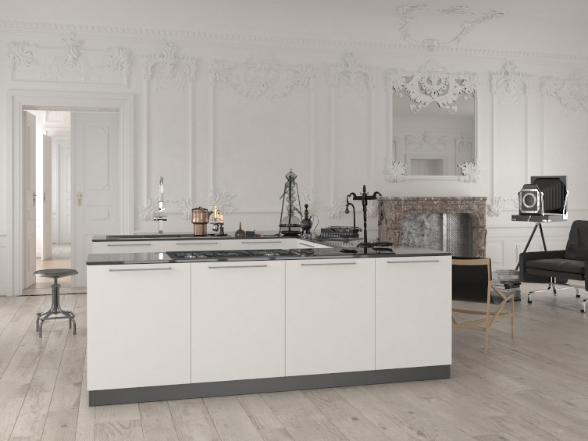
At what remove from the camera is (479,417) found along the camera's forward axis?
406 cm

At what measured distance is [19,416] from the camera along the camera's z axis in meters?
4.08

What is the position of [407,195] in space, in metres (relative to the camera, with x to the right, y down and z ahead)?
(1.66, -0.37, 10.15)

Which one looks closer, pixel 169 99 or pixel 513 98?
pixel 169 99

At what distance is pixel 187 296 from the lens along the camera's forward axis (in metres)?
4.38

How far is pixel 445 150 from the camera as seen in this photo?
33.8 ft

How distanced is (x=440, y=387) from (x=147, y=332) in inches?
77.5

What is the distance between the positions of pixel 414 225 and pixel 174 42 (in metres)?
4.34

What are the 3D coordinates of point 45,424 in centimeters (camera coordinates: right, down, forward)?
(-140, 115, 395)

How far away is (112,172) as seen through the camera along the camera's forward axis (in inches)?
377

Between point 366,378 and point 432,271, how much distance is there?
870 mm

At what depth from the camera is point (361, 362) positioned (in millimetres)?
4710

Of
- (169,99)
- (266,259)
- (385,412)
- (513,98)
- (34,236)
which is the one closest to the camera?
(385,412)

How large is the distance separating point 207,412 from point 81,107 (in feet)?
19.5

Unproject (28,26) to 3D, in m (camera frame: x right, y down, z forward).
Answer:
(-3.37, -2.47, 8.66)

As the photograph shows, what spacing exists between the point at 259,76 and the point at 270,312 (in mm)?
5612

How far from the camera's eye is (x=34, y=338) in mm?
6224

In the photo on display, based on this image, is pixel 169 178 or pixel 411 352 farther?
pixel 169 178

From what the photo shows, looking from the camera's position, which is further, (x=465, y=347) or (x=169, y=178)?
(x=169, y=178)

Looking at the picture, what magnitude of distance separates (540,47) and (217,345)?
8.28 metres

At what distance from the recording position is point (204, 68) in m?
9.29

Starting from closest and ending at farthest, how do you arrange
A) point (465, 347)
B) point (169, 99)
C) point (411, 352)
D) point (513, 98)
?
point (411, 352) → point (465, 347) → point (169, 99) → point (513, 98)

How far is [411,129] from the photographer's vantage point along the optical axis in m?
10.1
